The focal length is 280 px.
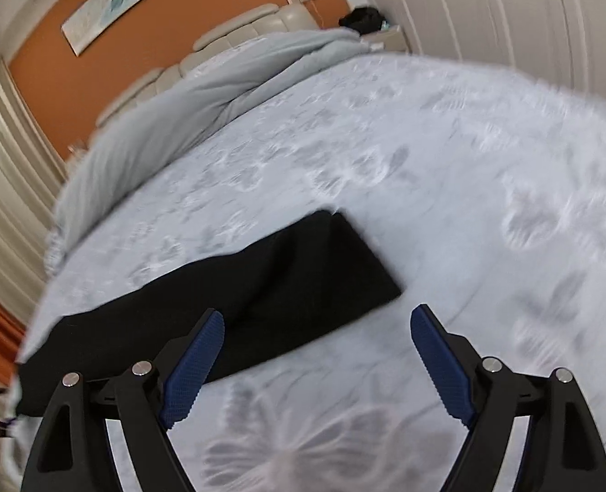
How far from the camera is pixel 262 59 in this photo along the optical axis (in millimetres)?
907

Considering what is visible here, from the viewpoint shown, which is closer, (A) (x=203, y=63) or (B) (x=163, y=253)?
(B) (x=163, y=253)

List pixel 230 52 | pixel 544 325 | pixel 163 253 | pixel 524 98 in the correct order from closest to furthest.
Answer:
pixel 544 325 < pixel 524 98 < pixel 163 253 < pixel 230 52

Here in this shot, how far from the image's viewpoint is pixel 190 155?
2.828ft

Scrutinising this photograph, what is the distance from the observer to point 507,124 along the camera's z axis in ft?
0.875

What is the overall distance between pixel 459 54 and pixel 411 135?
134.0 centimetres

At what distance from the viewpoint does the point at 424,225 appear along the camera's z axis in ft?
0.764

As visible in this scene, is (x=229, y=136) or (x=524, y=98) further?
(x=229, y=136)

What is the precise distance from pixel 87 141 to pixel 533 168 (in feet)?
8.690

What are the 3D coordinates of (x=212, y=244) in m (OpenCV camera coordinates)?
(-0.126, -0.001, 0.378)

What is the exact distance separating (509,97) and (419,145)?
0.663 feet

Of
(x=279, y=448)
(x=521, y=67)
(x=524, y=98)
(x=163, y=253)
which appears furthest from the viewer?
(x=521, y=67)

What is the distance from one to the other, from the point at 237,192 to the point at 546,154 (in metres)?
0.450

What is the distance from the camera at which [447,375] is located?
75 mm

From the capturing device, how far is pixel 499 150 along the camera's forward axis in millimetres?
246

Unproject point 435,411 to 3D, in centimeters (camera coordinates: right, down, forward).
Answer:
(7.8, 10.1, 13.4)

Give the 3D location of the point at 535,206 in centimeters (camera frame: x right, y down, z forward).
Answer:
(20.5, -3.3, 18.4)

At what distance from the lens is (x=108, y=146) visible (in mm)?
819

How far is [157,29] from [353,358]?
7.314 ft

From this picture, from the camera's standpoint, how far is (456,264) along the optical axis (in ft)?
0.633

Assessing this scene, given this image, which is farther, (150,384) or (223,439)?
(223,439)

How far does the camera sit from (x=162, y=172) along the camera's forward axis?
896 millimetres
